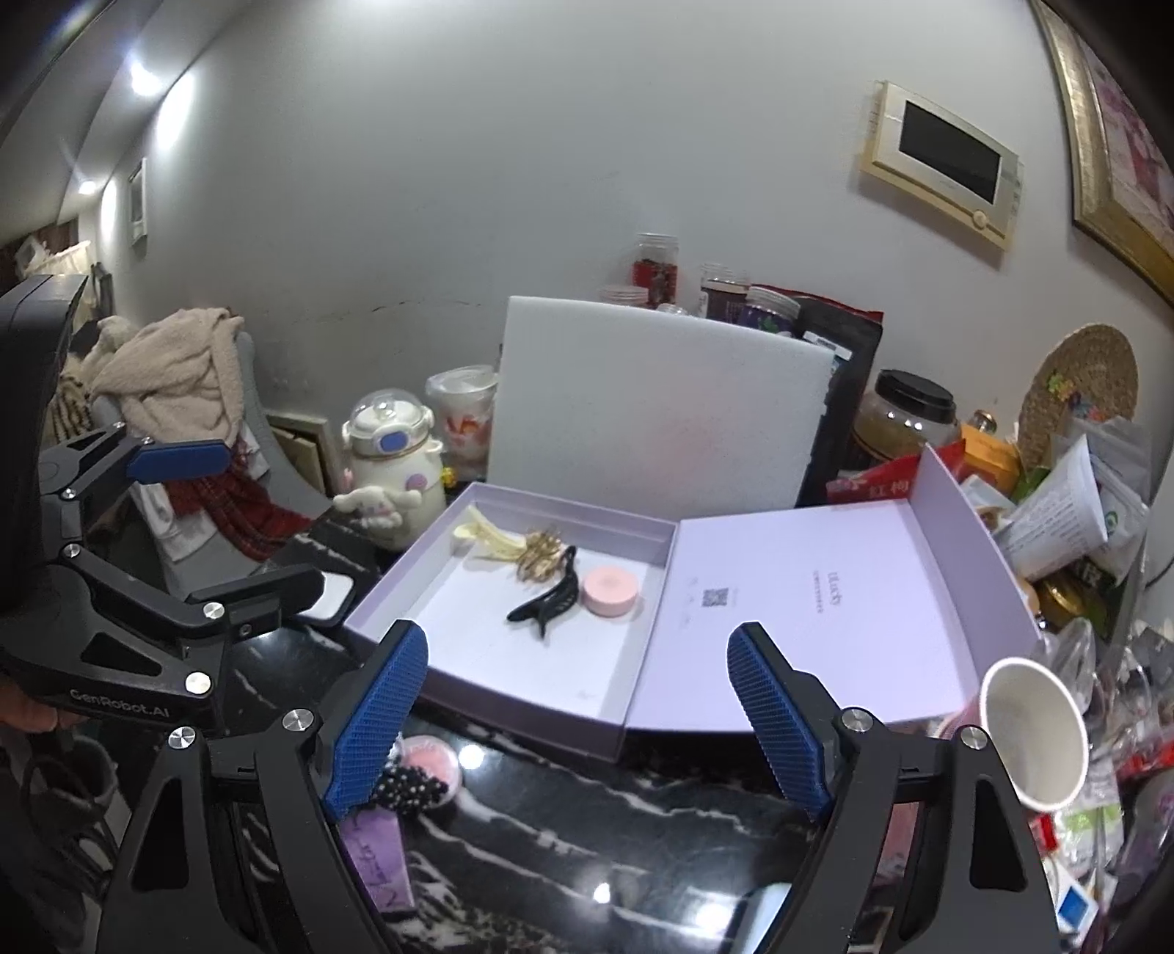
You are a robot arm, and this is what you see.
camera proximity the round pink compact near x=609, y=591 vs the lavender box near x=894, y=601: the lavender box
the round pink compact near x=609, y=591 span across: 2.0 inches
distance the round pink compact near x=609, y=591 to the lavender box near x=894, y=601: 9.4 inches
